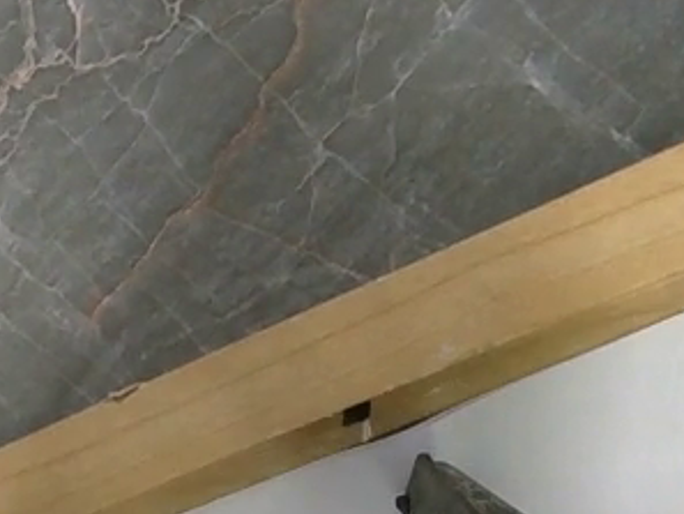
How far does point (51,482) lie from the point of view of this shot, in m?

0.148 meters

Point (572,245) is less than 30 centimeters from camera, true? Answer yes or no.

Yes

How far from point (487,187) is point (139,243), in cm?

5.6 centimeters

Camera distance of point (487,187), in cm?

15.5 centimeters

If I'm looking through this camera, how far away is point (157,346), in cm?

16.3 centimeters

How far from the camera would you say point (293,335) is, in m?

0.143 meters

